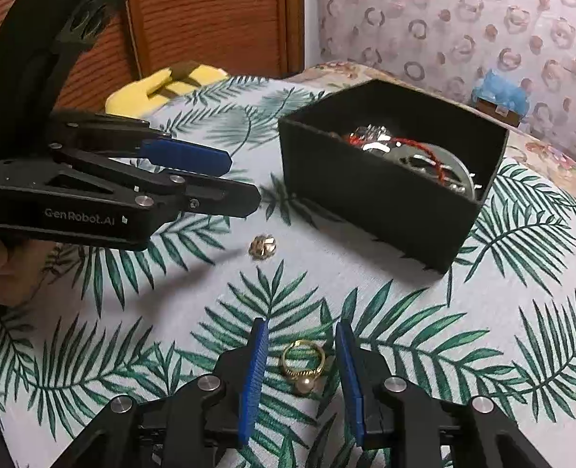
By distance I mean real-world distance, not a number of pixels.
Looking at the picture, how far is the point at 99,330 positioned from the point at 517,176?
0.365m

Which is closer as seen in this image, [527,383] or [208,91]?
[527,383]

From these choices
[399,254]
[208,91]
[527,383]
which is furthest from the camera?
[208,91]

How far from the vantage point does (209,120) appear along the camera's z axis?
31.5cm

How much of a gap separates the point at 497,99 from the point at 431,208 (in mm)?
1915

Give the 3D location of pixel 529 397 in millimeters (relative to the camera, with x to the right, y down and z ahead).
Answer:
(127, 83, 95)

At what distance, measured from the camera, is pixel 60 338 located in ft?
0.444

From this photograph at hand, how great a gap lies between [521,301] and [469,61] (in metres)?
2.009

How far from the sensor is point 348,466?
0.301ft

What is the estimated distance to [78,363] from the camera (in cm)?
12.5

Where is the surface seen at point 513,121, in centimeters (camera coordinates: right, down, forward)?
(132.9, -71.0, 126.8)

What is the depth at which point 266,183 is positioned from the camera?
0.723ft

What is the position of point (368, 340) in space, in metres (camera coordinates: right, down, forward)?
(0.039, 0.051, 0.132)

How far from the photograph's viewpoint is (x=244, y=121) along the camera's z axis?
0.303 m

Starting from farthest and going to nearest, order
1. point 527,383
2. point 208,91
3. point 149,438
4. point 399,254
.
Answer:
point 208,91 → point 399,254 → point 527,383 → point 149,438

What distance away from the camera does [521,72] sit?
118.6 centimetres

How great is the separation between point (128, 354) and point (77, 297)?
0.219 feet

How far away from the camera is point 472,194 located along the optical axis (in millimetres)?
156

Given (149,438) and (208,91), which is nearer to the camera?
(149,438)

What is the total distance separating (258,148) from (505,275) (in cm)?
22.4

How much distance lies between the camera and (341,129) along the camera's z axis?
228mm

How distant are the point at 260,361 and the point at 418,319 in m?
0.087

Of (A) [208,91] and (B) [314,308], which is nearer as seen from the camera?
(B) [314,308]
